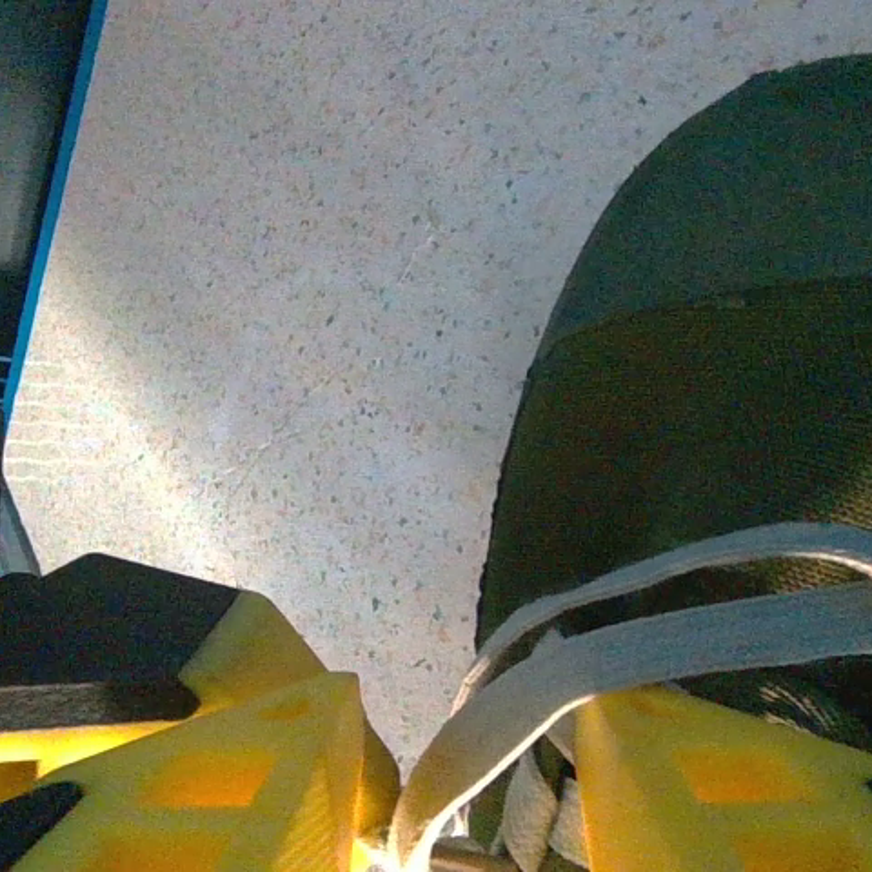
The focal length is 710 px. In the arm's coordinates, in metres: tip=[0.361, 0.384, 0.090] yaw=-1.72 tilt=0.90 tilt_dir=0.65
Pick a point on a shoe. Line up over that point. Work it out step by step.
Shoe: pixel (782, 364)
Where the gripper would land: (467, 707)
Gap right in the image: about 0.030 m
Gap up in the image: about 0.047 m
Image right, in the arm's axes = (cos(yaw), sin(yaw)) = (cos(-1.72), sin(-1.72)) = (-0.149, -0.989)
Image up, in the arm's axes = (-sin(yaw), cos(yaw)) = (0.989, -0.149)
Move = gap right * image right + gap up * image up = 0.030 * (-0.149, -0.989) + 0.047 * (0.989, -0.149) = (0.042, -0.037) m
Target = tip + move = (0.361, 0.384) + (0.042, -0.037) = (0.403, 0.347) m
Length of the move = sqrt(0.042^2 + (-0.037)^2) = 0.056 m
Lined up before moving (within 0.02 m)? 0.056 >= 0.02, so no
